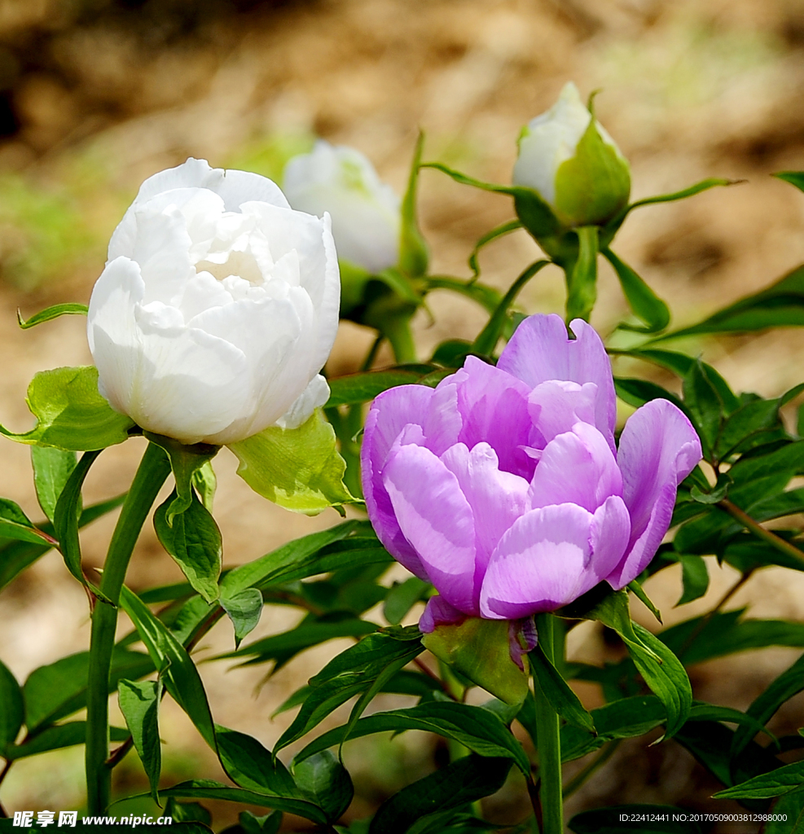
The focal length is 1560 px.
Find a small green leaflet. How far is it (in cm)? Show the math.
Position in the image: (294, 465)
Edge pixels: (230, 447), (353, 497)
Apparent span = sqrt((353 - 230)**2 + (497 - 447)**2) = 133 px
Actual span ~ 3.7 cm
Distance = focal length * actual span / apparent span = 1560 * 3.7 / 133 = 43.4 cm
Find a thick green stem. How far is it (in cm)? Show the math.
Position in the image: (107, 623)
Edge pixels: (90, 813), (150, 445)
Apparent span = sqrt((150 - 90)**2 + (813 - 445)**2) = 373 px
Actual span ~ 10.6 cm
Distance = focal length * actual span / apparent span = 1560 * 10.6 / 373 = 44.3 cm
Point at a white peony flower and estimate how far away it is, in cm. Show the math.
Position in the image: (214, 306)
Edge pixels: (202, 441), (227, 171)
Apparent span = sqrt((227 - 202)**2 + (441 - 171)**2) = 271 px
Actual span ~ 7.1 cm
Distance = focal length * actual span / apparent span = 1560 * 7.1 / 271 = 40.9 cm
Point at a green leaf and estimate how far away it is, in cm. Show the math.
Position in the image: (439, 723)
Edge pixels: (304, 748), (512, 735)
Apparent span = sqrt((512 - 304)**2 + (748 - 735)**2) = 208 px
Actual span ~ 5.9 cm
Distance = focal length * actual span / apparent span = 1560 * 5.9 / 208 = 44.2 cm
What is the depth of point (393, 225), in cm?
63.6
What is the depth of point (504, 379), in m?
0.402
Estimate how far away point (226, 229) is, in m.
0.414
